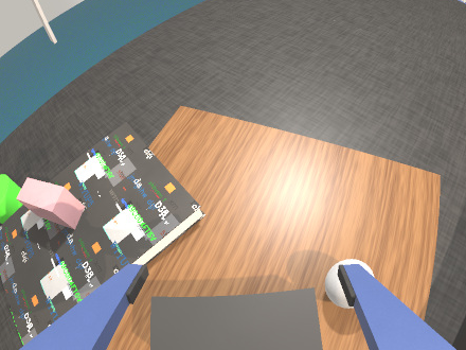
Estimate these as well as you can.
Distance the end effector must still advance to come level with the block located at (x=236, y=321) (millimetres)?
The axial distance from the jaws to the block located at (x=236, y=321) is 51 millimetres.
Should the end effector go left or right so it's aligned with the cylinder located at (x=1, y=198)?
The cylinder located at (x=1, y=198) lies to the gripper's left.
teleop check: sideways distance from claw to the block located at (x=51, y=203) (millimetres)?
The TCP must translate sideways to align with the block located at (x=51, y=203), by 189 millimetres left.
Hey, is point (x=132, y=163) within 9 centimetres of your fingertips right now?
no
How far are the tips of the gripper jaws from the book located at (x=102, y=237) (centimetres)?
The distance from the fingertips to the book located at (x=102, y=237) is 19.3 centimetres.
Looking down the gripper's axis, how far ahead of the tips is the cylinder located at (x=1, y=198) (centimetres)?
Along where the gripper points, the separation between its tips and the cylinder located at (x=1, y=198) is 13.5 centimetres.
